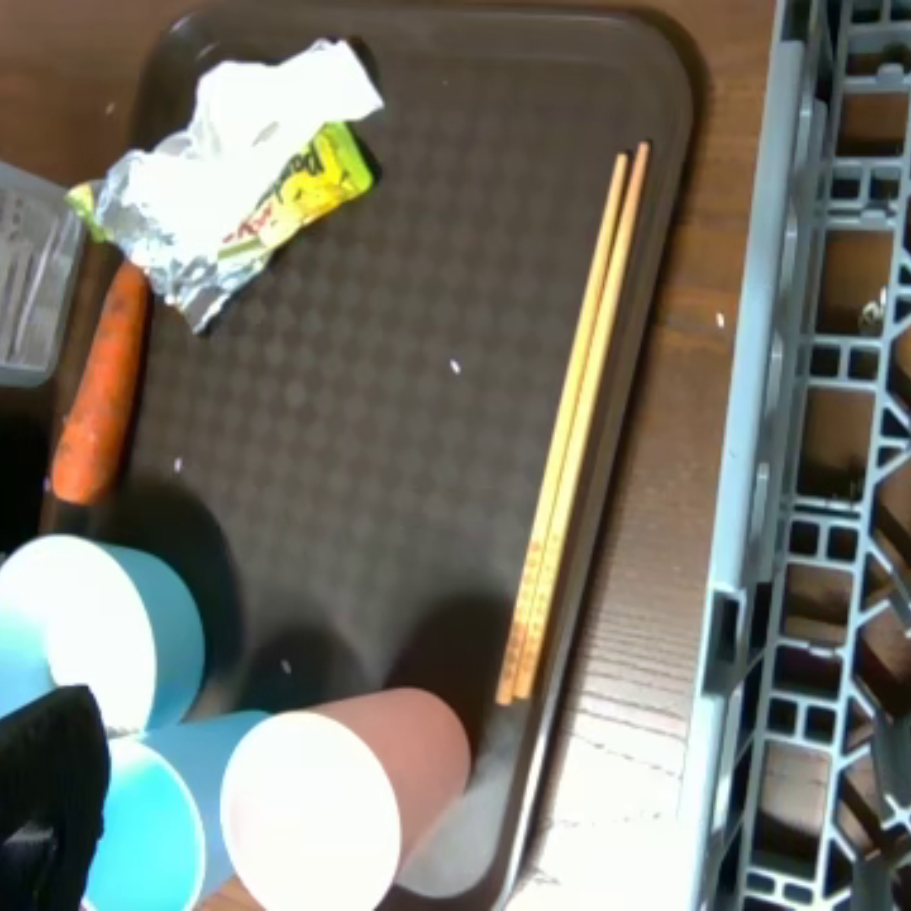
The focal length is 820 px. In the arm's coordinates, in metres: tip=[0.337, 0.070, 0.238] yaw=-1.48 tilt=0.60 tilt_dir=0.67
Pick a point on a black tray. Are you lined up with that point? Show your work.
Black tray: pixel (327, 492)
Spot straight below the gripper: (721, 607)
Gap right in the picture ≈ -0.200 m
Gap up in the picture ≈ 0.034 m
Picture right, in the arm's axes = (cos(yaw), sin(yaw)) = (cos(-1.48), sin(-1.48)) = (0.091, -0.996)
Picture up, in the arm's axes = (-sin(yaw), cos(yaw)) = (0.996, 0.091)
Move = gap right × picture right + gap up × picture up = -0.200 × (0.091, -0.996) + 0.034 × (0.996, 0.091) = (0.016, 0.202) m
Goal = tip + move = (0.337, 0.070) + (0.016, 0.202) = (0.353, 0.272) m
Distance to move = √(0.016² + 0.202²) = 0.203 m
Lined up (within 0.02 m)? 0.203 ≥ 0.02, so no
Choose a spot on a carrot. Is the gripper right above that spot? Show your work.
Carrot: pixel (102, 406)
Spot straight below the gripper: (721, 607)
Gap right in the picture ≈ -0.324 m
Gap up in the picture ≈ 0.078 m
Picture right, in the arm's axes = (cos(yaw), sin(yaw)) = (cos(-1.48), sin(-1.48)) = (0.091, -0.996)
Picture up, in the arm's axes = (-sin(yaw), cos(yaw)) = (0.996, 0.091)
Move = gap right × picture right + gap up × picture up = -0.324 × (0.091, -0.996) + 0.078 × (0.996, 0.091) = (0.048, 0.330) m
Goal = tip + move = (0.337, 0.070) + (0.048, 0.330) = (0.385, 0.400) m
Distance to move = √(0.048² + 0.330²) = 0.333 m
Lined up (within 0.02 m)? 0.333 ≥ 0.02, so no
